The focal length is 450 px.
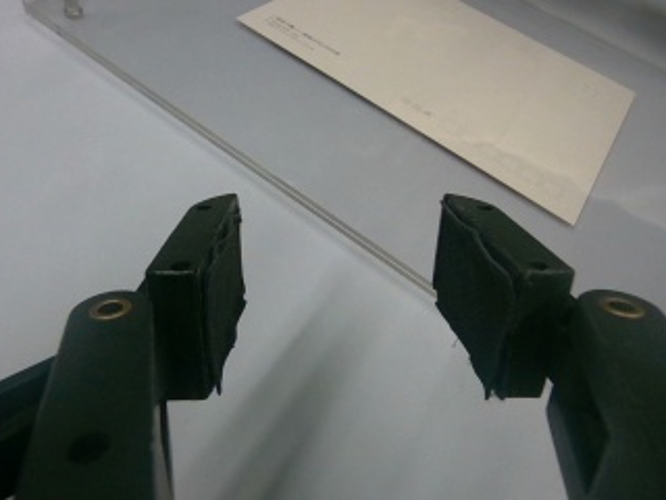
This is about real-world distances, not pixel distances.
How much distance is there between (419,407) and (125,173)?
124 millimetres

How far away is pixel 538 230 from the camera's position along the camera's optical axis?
18.5cm

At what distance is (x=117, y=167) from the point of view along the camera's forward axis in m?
0.16

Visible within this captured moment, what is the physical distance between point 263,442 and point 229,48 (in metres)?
0.18

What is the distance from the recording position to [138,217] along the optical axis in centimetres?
14.7

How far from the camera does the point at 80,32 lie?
195 mm

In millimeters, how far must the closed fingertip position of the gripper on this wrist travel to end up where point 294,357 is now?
45

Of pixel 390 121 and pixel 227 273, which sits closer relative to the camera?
pixel 227 273

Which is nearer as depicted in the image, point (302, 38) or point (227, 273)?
point (227, 273)

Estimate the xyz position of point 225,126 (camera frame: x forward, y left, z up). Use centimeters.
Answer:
(18.1, 4.3, 5.0)

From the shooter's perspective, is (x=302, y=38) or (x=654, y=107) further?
(x=654, y=107)

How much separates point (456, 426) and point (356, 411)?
1.16 inches

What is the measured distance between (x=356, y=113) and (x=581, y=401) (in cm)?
16.1

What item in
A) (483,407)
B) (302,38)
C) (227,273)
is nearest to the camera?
(227,273)

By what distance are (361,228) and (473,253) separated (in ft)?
0.25

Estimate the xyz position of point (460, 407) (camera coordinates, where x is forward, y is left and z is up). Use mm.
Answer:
(135, -38, -46)

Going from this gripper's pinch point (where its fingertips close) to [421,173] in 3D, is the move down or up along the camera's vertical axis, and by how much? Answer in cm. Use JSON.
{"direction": "up", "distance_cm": 2.7}

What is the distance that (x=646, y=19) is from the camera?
344mm

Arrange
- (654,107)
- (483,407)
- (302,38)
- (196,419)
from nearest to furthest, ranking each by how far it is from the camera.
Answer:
1. (196,419)
2. (483,407)
3. (302,38)
4. (654,107)

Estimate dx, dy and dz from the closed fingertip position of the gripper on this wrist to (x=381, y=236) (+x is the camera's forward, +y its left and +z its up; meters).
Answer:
(0.058, -0.018, 0.000)

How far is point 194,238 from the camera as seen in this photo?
8.5cm

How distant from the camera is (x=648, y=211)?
0.681ft

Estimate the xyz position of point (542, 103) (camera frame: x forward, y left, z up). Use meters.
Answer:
(0.243, -0.110, 0.078)

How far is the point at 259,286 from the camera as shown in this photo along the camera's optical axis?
0.14m

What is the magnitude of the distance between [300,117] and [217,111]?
0.04 metres

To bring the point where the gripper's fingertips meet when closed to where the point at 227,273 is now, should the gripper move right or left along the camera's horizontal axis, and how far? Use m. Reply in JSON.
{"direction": "left", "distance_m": 0.021}

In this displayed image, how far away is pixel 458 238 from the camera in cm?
9.7
